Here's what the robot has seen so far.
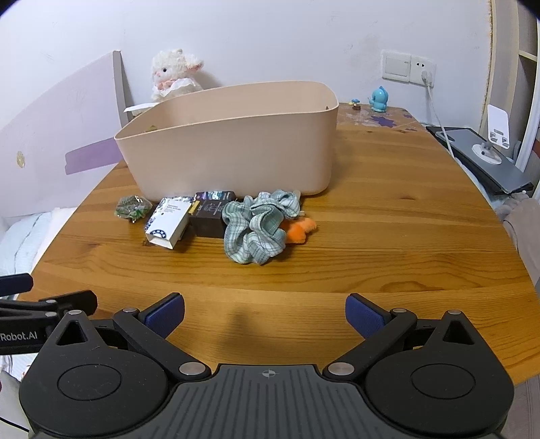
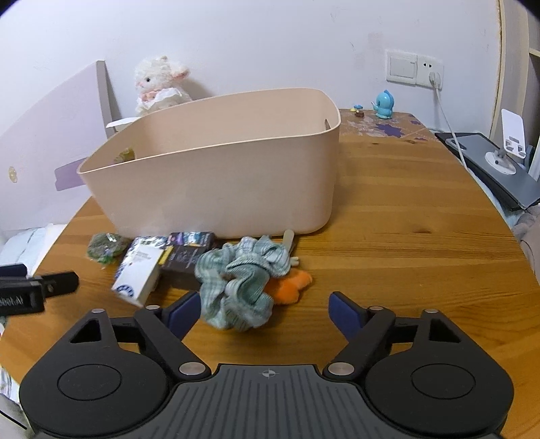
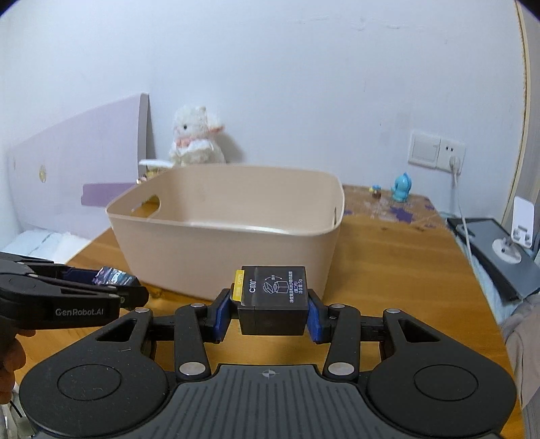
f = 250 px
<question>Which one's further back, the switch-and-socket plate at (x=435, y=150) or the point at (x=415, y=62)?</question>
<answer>The switch-and-socket plate at (x=435, y=150).</answer>
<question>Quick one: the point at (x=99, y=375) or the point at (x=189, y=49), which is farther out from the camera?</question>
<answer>The point at (x=189, y=49).</answer>
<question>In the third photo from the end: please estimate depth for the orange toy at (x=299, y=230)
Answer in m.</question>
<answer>0.254 m.</answer>
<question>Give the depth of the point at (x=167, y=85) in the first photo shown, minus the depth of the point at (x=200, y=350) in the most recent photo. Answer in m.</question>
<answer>0.467 m.</answer>
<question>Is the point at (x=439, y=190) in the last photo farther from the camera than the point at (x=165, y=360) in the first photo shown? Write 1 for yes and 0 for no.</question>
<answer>1</answer>
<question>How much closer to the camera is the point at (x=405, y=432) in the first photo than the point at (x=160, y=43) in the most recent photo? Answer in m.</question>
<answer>0.518 m.</answer>
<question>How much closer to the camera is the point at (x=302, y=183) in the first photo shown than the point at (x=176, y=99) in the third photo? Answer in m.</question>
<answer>0.351 m.</answer>
